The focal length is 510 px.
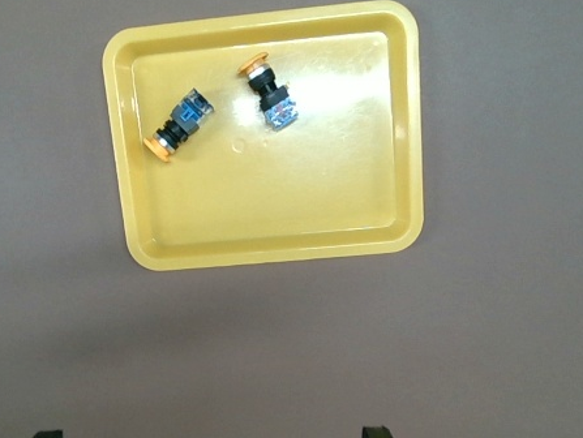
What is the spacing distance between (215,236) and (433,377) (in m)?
0.314

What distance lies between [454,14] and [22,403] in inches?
27.14

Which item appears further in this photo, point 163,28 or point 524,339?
point 524,339

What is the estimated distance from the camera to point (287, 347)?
607 millimetres

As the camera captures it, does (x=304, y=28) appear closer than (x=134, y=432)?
Yes

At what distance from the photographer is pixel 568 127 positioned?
1.910 feet

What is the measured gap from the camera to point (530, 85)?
575 mm

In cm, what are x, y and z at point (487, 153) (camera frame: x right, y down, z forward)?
(21.5, -7.2, 58.3)

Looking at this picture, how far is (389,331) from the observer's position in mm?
608

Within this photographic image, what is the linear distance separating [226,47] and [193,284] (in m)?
0.272

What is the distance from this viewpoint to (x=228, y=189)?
1.910ft

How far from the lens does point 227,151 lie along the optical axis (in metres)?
0.577

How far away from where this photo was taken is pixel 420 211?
569 mm

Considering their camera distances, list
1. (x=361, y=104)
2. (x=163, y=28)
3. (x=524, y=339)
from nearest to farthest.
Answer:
(x=163, y=28) < (x=361, y=104) < (x=524, y=339)

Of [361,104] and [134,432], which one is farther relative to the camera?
[134,432]

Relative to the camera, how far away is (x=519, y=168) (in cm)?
58.7

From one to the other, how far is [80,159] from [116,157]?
5.5 centimetres

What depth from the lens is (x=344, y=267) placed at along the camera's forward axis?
0.596 meters

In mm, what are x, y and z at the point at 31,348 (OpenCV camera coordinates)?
(-327, 163, 599)

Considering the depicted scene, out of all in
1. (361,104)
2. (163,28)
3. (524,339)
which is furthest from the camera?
(524,339)

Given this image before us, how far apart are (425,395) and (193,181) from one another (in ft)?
1.252

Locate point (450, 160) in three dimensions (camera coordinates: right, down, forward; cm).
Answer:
(17.6, -6.4, 58.4)

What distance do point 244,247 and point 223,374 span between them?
0.545ft
